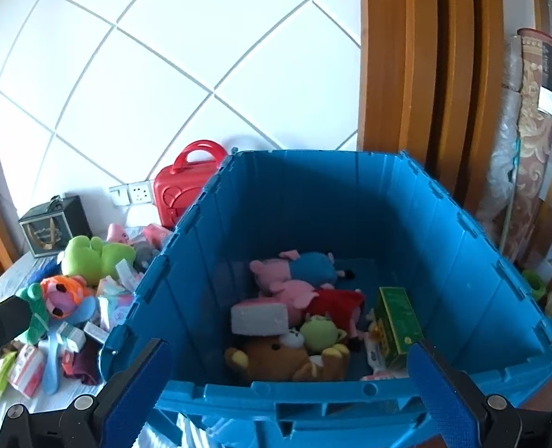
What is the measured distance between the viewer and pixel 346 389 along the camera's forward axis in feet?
0.519

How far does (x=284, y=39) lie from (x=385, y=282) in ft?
2.481

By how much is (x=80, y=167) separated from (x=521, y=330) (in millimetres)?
1208

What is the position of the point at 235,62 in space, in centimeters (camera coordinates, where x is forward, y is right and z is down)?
(76.8, -12.9, -49.8)

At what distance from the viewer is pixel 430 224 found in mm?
448

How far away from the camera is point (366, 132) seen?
81.7 centimetres

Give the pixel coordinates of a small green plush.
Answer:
(319, 333)

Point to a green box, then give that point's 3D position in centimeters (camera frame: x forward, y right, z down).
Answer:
(398,326), at (42.2, 20.4, 16.8)

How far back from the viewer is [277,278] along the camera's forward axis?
58.8 centimetres

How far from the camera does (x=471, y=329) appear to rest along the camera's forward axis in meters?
0.289

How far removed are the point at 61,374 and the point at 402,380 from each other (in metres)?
0.650

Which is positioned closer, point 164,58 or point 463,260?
point 463,260

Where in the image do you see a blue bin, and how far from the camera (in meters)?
[481, 275], 0.284 meters

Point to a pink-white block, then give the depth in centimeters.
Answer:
(259, 318), 42.3 centimeters

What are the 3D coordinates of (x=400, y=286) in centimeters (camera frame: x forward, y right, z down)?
(55.8, 26.5, 13.0)

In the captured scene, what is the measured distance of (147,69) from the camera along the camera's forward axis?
73.8 centimetres

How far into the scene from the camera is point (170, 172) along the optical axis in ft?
2.558

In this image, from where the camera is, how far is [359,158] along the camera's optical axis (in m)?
0.648

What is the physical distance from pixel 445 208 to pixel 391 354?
25.7cm

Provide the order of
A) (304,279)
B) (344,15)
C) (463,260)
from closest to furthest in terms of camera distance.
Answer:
(463,260), (304,279), (344,15)

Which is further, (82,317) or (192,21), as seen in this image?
(192,21)

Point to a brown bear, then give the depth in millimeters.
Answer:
(278,356), 404 millimeters
